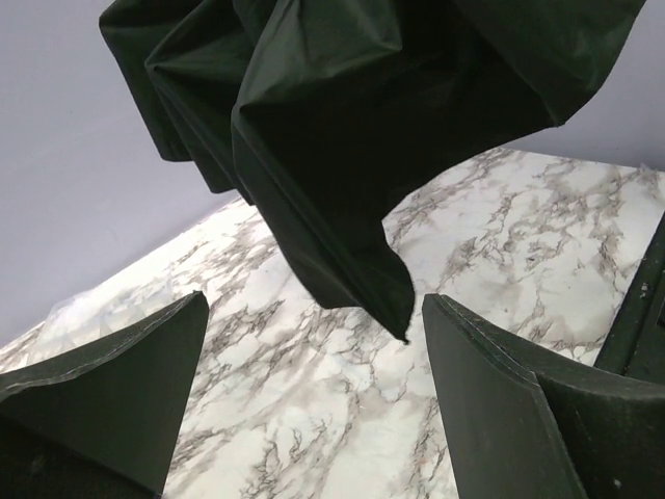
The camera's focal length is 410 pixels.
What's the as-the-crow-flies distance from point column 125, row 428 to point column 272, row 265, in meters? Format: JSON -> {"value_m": 0.587}
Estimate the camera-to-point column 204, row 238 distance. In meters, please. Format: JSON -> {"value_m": 0.782}
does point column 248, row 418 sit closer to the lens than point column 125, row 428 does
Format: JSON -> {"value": false}
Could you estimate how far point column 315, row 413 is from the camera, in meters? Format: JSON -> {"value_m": 0.448}
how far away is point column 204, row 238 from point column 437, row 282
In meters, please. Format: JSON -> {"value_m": 0.454}
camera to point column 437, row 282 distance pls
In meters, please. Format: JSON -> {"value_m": 0.571}
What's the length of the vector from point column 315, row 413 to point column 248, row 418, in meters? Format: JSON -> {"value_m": 0.077}
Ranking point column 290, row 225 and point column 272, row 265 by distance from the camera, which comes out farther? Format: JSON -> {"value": "point column 272, row 265"}
